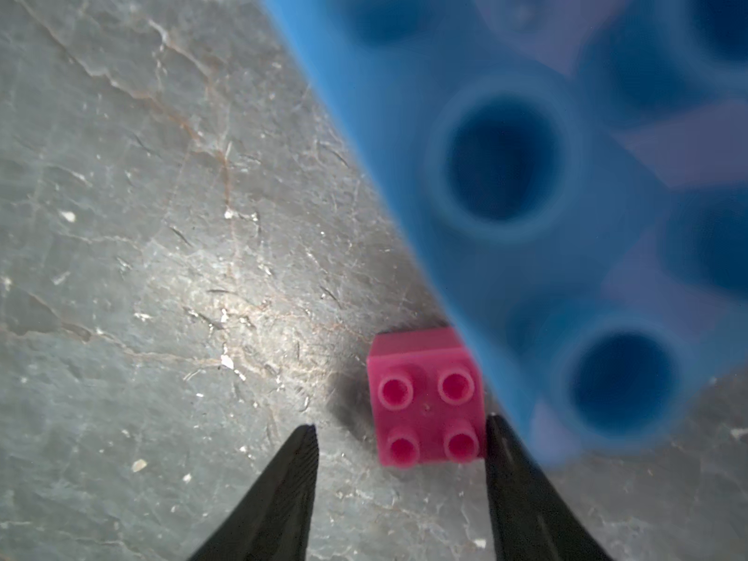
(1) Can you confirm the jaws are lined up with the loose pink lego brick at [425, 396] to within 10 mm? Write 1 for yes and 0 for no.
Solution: 0
